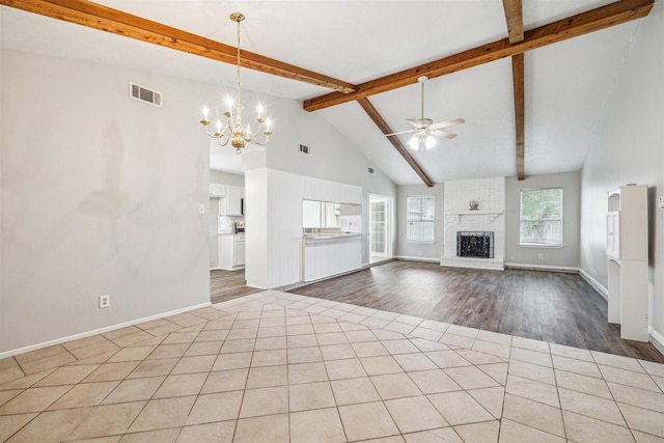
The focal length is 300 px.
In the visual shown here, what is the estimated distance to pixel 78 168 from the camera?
9.85 feet

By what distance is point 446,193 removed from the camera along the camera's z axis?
28.2 feet

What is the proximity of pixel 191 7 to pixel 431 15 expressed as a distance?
7.77 ft

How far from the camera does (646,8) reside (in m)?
3.07

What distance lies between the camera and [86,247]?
306 centimetres

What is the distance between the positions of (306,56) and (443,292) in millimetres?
4208

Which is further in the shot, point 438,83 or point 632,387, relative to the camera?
point 438,83

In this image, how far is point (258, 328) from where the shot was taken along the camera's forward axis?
337cm

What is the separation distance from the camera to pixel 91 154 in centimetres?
309

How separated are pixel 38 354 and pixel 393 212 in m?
8.19

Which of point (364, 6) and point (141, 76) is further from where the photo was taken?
point (141, 76)

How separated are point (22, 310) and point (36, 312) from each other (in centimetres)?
11

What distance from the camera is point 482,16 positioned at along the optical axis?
3.26m

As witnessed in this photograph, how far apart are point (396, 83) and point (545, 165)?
4735 millimetres

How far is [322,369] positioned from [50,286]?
2.72 metres

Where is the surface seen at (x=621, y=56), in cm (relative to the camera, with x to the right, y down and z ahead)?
(376, -214, 385)

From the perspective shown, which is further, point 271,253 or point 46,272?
point 271,253

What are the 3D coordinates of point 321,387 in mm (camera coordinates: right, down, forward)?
(-80, 1224, 2189)

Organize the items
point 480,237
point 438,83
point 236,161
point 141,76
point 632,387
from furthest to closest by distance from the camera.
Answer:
point 480,237 > point 236,161 > point 438,83 > point 141,76 > point 632,387

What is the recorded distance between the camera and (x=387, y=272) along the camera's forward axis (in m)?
7.11

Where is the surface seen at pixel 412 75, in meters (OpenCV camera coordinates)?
(1.21, -2.20, 4.46)

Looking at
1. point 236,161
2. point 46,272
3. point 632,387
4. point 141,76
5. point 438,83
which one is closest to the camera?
point 632,387

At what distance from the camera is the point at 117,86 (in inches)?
129
